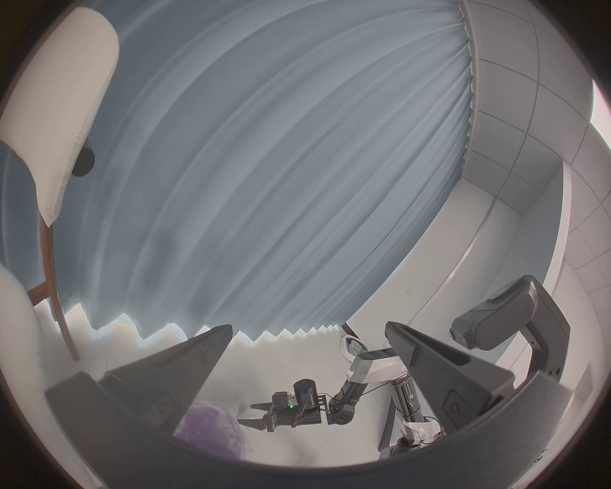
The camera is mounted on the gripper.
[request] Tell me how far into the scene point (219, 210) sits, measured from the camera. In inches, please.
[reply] 14.6
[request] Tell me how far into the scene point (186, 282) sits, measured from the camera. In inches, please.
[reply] 19.5
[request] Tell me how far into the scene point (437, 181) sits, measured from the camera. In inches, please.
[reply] 45.2
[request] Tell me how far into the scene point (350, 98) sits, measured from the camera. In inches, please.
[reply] 16.8
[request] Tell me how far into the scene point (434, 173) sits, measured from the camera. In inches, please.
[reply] 40.4
